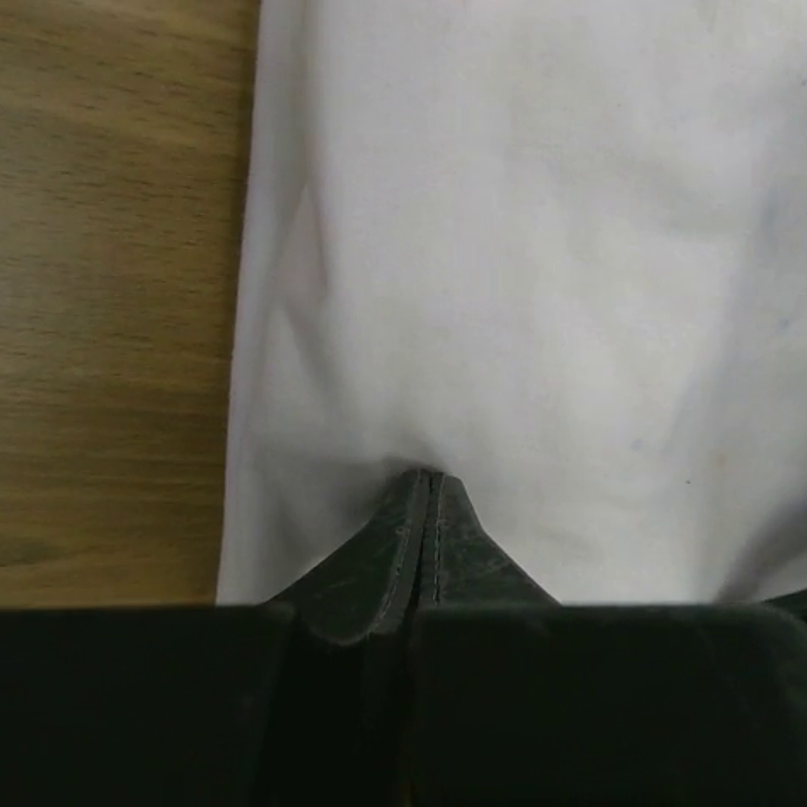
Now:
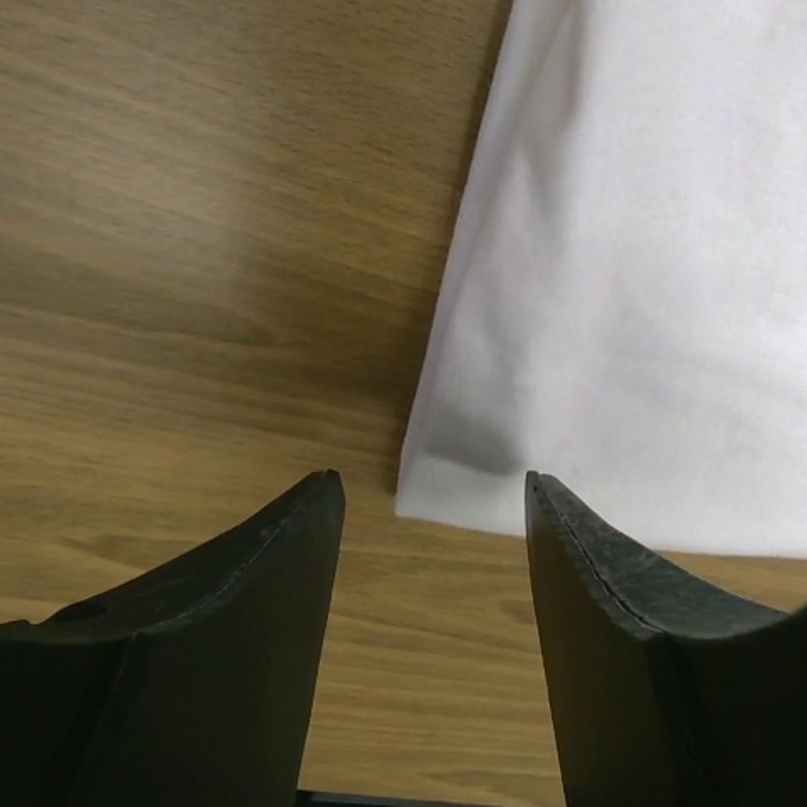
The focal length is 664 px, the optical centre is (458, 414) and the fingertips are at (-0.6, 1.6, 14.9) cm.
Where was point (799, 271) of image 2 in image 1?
[582, 383]
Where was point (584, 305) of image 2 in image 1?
[375, 446]
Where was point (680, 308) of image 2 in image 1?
[479, 437]
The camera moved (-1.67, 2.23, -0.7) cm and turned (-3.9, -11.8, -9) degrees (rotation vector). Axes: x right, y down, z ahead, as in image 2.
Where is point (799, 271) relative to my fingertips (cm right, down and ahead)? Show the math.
Same point in image 1: (582, 383)
Lens distortion: small
With the camera's turn undone = (582, 383) rotated by (3.9, 11.8, 9) degrees = (739, 367)
Shift in y = 367 - 271 = 96 px
Pixels from centre = 367 - 414 = -47 px
Depth = (focal length * move down - pixels from centre * move ahead) / shift = (664 * 2.23 - (-47) * (-0.7)) / 96 = (1480.72 - 32.9) / 96 = 1447.82 / 96 = 15.1 cm
Right of the camera = (x - centre x) * depth / focal length = (799 - 458) * 15.1 / 664 = 7.8 cm
Down from the camera = (y - centre y) * depth / focal length = (271 - 414) * 15.1 / 664 = -3.3 cm
Offset = (right, down, depth) - fingertips = (7.8, -3.3, 15.1) - (-0.6, 1.6, 14.9) = (8.4, -4.9, 0.2) cm
Between the fingers? no
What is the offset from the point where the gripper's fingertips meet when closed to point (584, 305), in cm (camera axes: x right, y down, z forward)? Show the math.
Same point in image 1: (375, 446)
Lens distortion: small
With the camera's turn undone = (375, 446) rotated by (3.9, 11.8, 9) degrees = (511, 398)
Shift in y = 398 - 305 = 93 px
Pixels from centre = 398 - 414 = -16 px
Depth = (focal length * move down - pixels from centre * move ahead) / shift = (664 * 2.23 - (-16) * (-0.7)) / 93 = (1480.72 - 11.2) / 93 = 1469.52 / 93 = 15.8 cm
Right of the camera = (x - centre x) * depth / focal length = (584 - 458) * 15.8 / 664 = 3.0 cm
Down from the camera = (y - centre y) * depth / focal length = (305 - 414) * 15.8 / 664 = -2.6 cm
Offset = (right, down, depth) - fingertips = (3.0, -2.6, 15.8) - (-0.6, 1.6, 14.9) = (3.6, -4.2, 0.9) cm
Between the fingers? no
